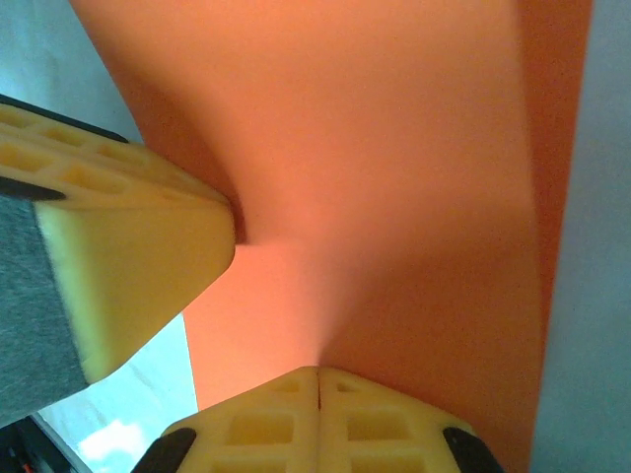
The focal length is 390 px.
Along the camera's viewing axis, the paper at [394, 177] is 7 centimeters out.
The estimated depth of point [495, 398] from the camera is 7 centimeters.
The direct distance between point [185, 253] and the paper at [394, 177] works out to 4 centimeters.
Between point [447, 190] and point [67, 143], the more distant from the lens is point [67, 143].
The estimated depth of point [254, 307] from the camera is 10 centimeters.
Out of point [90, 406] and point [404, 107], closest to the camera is point [404, 107].
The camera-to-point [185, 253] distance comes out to 8 centimeters.
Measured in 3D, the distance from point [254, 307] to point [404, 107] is 6 centimeters.
